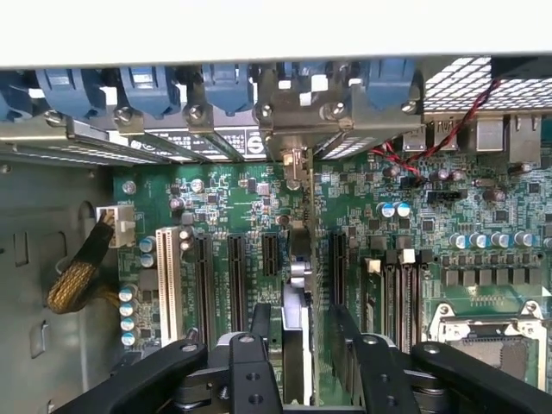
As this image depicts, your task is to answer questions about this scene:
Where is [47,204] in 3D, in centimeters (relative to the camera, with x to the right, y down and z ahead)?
(-10.8, -0.3, 15.9)

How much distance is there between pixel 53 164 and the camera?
0.157 meters

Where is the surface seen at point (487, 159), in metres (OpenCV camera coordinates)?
(0.126, -0.031, 0.200)

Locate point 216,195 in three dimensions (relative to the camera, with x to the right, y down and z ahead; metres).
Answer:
(-0.036, -0.010, 0.208)

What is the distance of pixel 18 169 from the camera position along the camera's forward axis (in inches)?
5.53

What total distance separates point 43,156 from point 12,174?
22 mm

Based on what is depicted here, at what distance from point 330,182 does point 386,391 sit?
0.143 meters

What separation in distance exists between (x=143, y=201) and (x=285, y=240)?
0.091m

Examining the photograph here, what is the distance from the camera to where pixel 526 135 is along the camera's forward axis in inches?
6.96

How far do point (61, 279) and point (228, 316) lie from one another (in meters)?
0.099

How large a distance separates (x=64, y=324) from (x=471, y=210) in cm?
23.8

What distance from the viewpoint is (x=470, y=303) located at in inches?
8.34

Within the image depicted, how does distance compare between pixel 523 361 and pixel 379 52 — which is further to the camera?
pixel 523 361

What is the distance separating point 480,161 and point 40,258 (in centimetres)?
24.5

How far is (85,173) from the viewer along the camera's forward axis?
19.1 cm

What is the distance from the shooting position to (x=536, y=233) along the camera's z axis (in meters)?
0.209

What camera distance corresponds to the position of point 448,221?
20.9cm

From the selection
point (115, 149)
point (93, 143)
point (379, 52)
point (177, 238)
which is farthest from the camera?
point (177, 238)

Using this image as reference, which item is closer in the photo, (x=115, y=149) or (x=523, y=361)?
(x=115, y=149)

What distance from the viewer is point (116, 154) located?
14.7 cm

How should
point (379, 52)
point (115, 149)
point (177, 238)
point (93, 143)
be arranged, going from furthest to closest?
1. point (177, 238)
2. point (115, 149)
3. point (93, 143)
4. point (379, 52)

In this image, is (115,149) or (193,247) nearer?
(115,149)

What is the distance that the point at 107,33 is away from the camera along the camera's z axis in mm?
54
